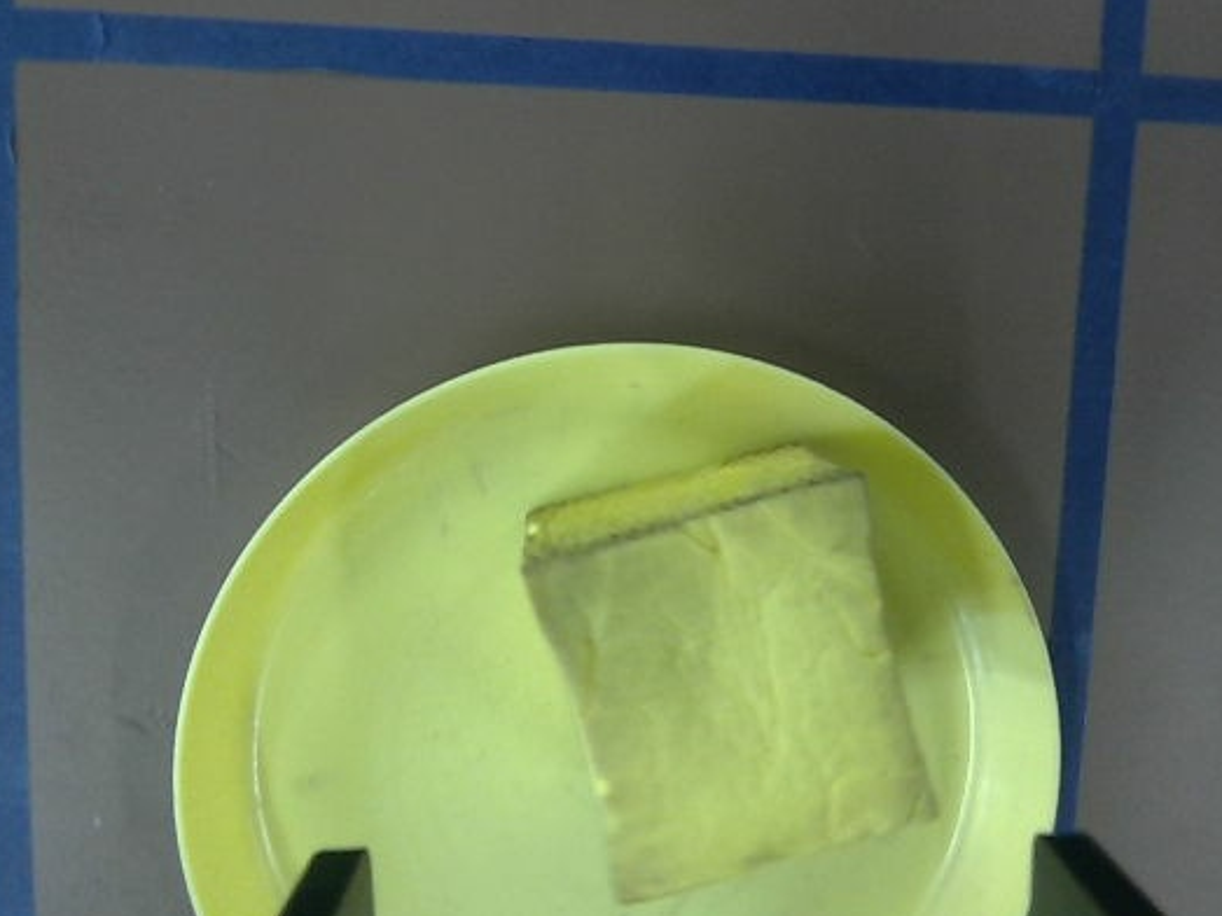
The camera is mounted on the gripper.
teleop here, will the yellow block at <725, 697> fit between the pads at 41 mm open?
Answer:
no
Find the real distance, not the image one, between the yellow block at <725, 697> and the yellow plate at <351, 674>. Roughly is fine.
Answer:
83 mm
